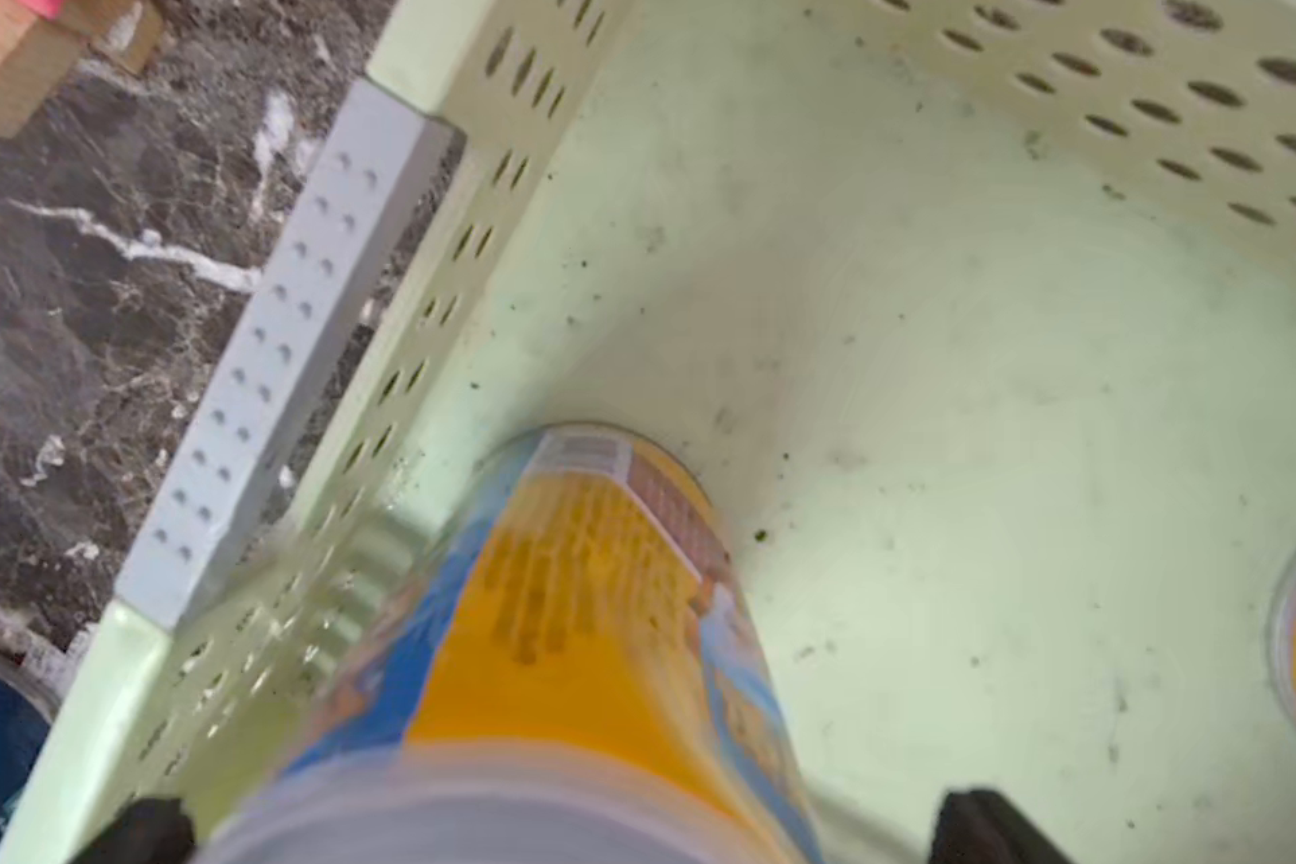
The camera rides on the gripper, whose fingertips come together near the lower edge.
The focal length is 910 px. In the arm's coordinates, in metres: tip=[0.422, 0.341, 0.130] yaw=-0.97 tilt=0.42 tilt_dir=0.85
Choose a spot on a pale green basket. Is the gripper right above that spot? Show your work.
Pale green basket: pixel (1043, 229)
Spot straight below the gripper: (612, 544)
Offset right in the picture ≈ 0.089 m
Offset up in the picture ≈ 0.068 m
Picture right, in the arm's axes = (cos(yaw), sin(yaw)) = (cos(-0.97), sin(-0.97)) = (0.565, -0.825)
Picture up, in the arm's axes = (-sin(yaw), cos(yaw)) = (0.825, 0.565)
Move = offset right * picture right + offset up * picture up = 0.089 * (0.565, -0.825) + 0.068 * (0.825, 0.565) = (0.106, -0.035) m
New position = tip + move = (0.422, 0.341) + (0.106, -0.035) = (0.528, 0.306) m
Distance to move = sqrt(0.106^2 + (-0.035)^2) = 0.112 m
Lined up (within 0.02 m)? 0.112 >= 0.02, so no
